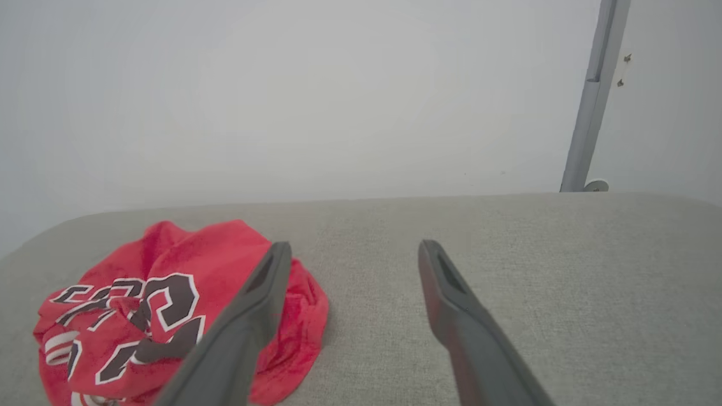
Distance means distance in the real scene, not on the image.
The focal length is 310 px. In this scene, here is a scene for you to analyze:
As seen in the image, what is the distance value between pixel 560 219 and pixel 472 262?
5.55 inches

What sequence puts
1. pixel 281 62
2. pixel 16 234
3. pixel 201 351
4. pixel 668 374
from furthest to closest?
pixel 16 234 → pixel 281 62 → pixel 668 374 → pixel 201 351

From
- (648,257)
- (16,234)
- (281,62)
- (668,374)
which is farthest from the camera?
(16,234)

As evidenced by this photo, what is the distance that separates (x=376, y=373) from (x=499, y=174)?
47.8cm

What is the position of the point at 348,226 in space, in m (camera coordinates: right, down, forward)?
(-0.016, 0.030, 0.402)

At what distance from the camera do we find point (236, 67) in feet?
1.748

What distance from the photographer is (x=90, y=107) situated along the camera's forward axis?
1.991 feet

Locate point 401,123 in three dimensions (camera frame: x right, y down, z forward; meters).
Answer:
(0.073, -0.142, 0.565)

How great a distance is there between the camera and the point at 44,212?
2.543ft

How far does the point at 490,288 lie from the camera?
29.1cm

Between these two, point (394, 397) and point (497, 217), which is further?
point (497, 217)

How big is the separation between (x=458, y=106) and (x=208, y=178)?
1.737ft

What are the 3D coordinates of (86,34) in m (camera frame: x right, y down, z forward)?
(-0.498, -0.307, 0.522)

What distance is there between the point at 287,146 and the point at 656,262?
553 mm

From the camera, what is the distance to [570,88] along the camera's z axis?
1.642 ft

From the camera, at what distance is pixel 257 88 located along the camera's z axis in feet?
1.807

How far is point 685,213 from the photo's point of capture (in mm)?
373

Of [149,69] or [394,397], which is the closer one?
[394,397]

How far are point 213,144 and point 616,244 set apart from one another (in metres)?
0.657

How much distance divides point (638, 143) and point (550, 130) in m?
0.206

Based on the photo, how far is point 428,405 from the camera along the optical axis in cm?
21.5

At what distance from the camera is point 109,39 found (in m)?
0.524
